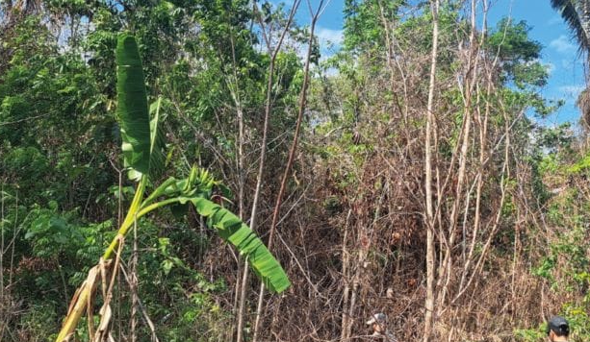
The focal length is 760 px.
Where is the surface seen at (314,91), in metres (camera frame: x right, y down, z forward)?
(0.32, -1.23, 11.93)

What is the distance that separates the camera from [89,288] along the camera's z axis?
5293 millimetres

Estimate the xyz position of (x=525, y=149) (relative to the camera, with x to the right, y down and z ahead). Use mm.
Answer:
(3460, -329, 11101)

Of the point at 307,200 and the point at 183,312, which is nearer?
the point at 183,312

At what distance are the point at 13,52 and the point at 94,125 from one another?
1.44 m

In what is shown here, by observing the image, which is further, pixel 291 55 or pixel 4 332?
pixel 291 55

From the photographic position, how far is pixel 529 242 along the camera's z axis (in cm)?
996

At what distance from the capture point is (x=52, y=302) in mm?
9404

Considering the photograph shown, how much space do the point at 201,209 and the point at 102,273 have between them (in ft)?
2.55

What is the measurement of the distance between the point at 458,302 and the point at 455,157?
1340 millimetres

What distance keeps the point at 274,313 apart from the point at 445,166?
2.89 metres

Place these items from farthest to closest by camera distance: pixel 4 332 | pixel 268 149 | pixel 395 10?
pixel 395 10, pixel 268 149, pixel 4 332

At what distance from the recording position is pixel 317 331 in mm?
8924

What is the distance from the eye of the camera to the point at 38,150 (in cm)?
959

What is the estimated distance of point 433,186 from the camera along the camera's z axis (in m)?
8.53

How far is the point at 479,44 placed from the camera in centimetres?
655

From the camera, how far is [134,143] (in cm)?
553

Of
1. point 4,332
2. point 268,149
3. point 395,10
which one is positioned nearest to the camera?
point 4,332

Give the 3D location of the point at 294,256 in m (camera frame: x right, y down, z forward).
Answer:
(0.00, 0.90, 8.02)

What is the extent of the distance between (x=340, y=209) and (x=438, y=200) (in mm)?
4932

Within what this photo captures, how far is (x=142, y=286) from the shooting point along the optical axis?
889 cm

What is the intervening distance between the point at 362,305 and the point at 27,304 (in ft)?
13.0
